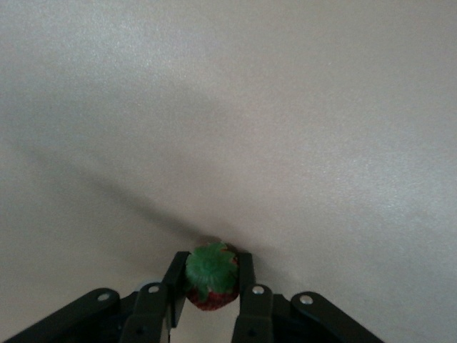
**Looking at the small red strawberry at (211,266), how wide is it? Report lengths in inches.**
About 1.0 inches across.

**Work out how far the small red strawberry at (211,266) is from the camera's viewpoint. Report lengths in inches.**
Roughly 5.3 inches.

